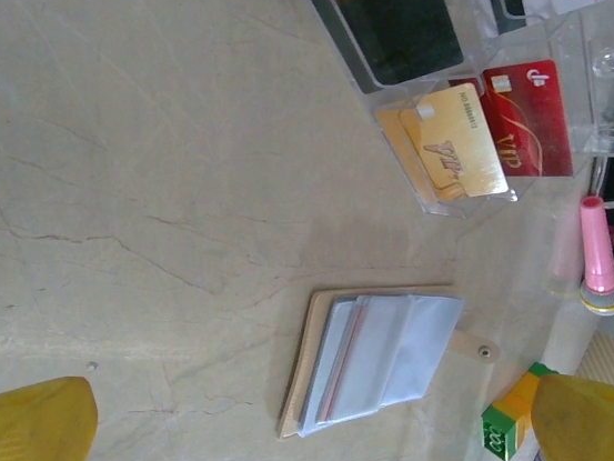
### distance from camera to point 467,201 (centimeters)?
33.6 centimeters

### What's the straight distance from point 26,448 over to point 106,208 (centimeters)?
11.9 centimeters

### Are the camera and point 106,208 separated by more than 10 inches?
no

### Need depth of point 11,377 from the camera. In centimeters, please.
17.4 centimeters

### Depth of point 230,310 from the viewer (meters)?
0.231 meters

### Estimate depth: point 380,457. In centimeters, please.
37.6 centimeters

